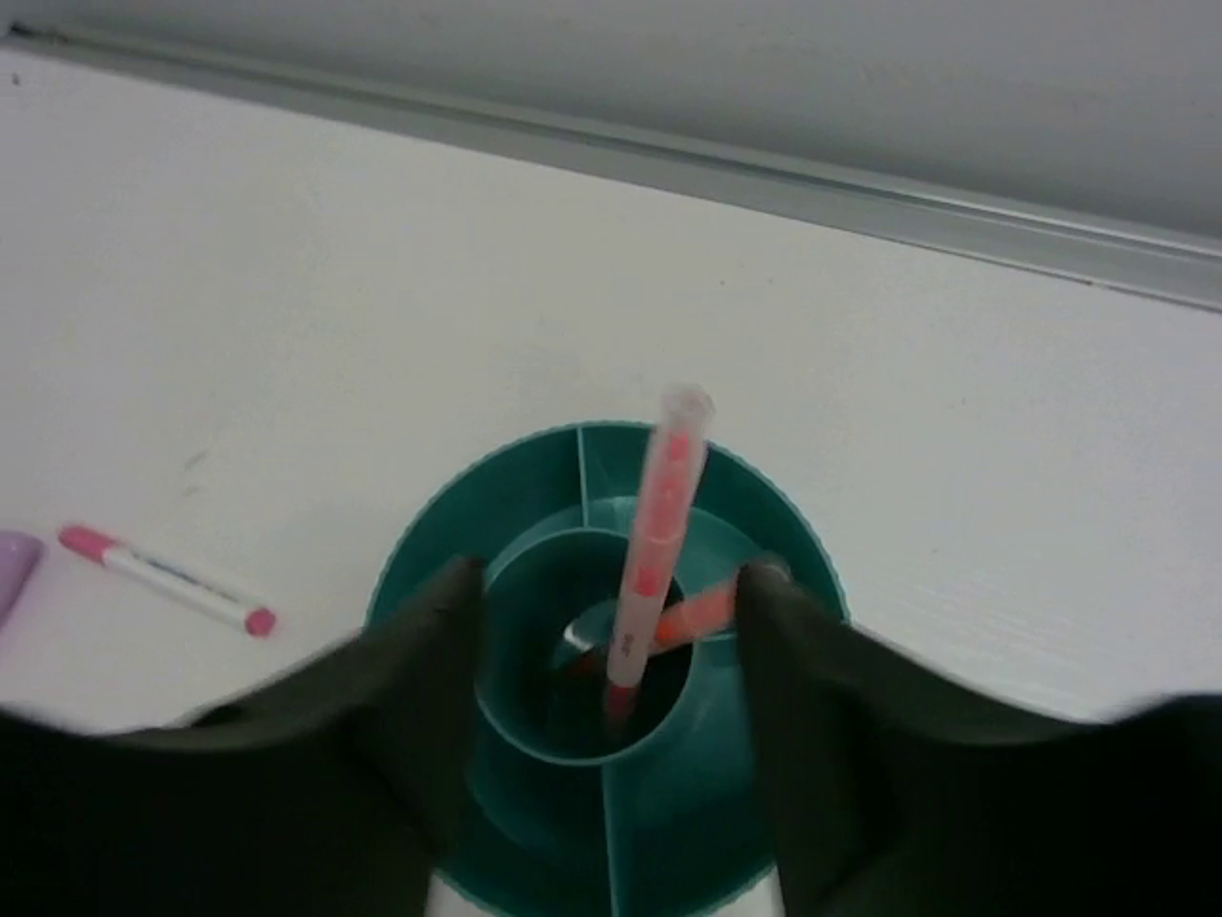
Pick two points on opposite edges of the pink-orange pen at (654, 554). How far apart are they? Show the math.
True size: about 1.1 cm
Opposite edges: (629, 549), (676, 559)
Size in the image = sqrt((676 - 629)^2 + (559 - 549)^2) = 48 px
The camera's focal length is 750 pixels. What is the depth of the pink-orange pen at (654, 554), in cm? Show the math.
Distance = focal length * true size / size in the image = 750 * 1.1 / 48 = 17.2 cm
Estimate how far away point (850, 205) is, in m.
0.396
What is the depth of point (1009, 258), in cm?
37.0
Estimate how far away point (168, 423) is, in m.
0.383
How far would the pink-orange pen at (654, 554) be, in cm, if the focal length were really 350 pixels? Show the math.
Distance = focal length * true size / size in the image = 350 * 1.1 / 48 = 8.0 cm
